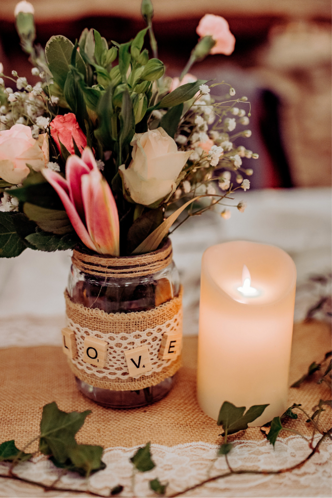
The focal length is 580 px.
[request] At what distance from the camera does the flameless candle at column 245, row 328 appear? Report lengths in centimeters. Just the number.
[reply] 49.5
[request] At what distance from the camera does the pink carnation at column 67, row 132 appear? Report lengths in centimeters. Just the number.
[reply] 46.4
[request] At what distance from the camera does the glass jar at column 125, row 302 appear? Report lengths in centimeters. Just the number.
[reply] 51.2
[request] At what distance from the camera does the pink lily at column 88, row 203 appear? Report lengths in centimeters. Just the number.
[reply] 43.9
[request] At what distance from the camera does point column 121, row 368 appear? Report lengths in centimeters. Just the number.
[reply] 51.7
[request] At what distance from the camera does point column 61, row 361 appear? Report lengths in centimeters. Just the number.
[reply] 62.6
